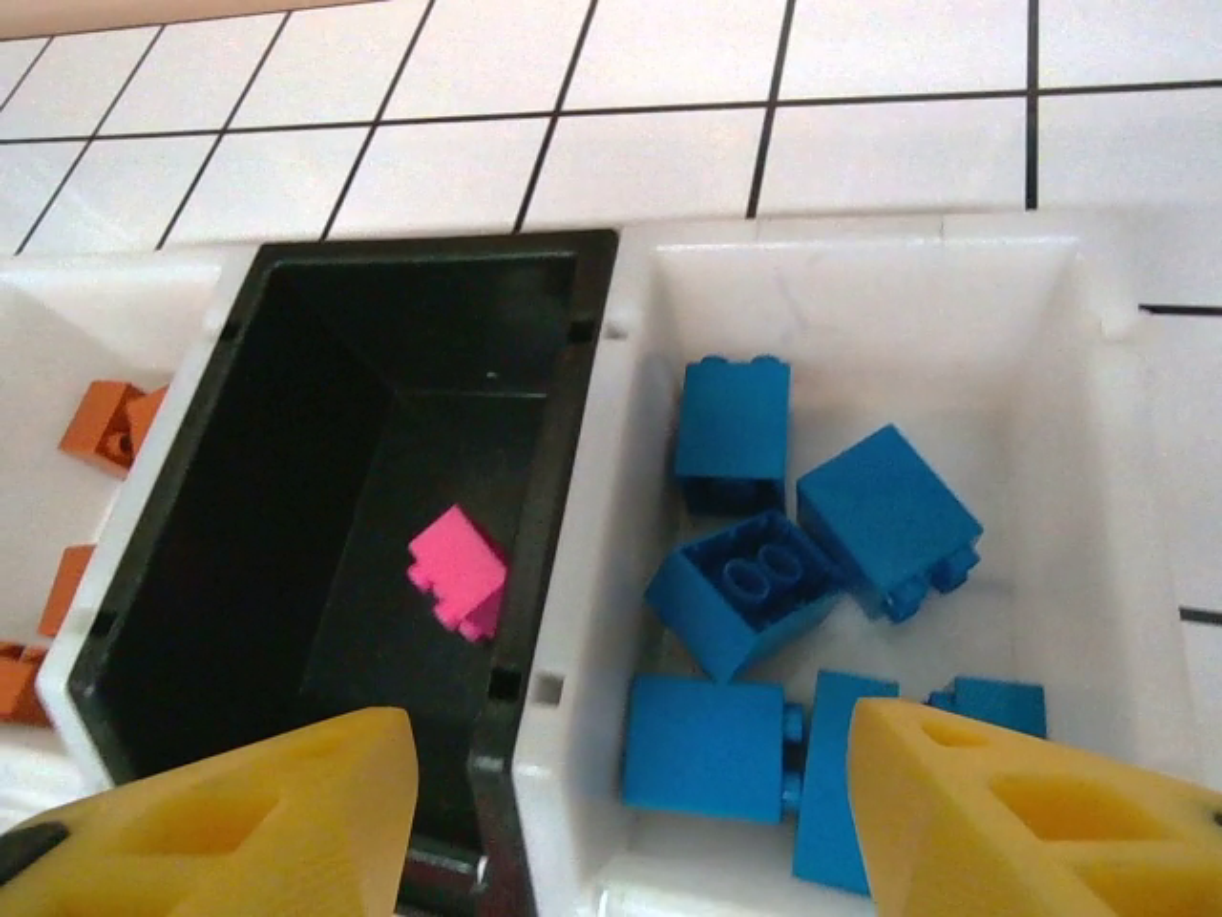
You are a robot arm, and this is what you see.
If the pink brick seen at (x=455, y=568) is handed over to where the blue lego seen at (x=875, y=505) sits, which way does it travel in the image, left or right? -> right
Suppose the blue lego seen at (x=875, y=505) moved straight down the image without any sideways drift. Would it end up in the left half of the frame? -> no
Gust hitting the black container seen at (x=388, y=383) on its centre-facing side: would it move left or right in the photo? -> left
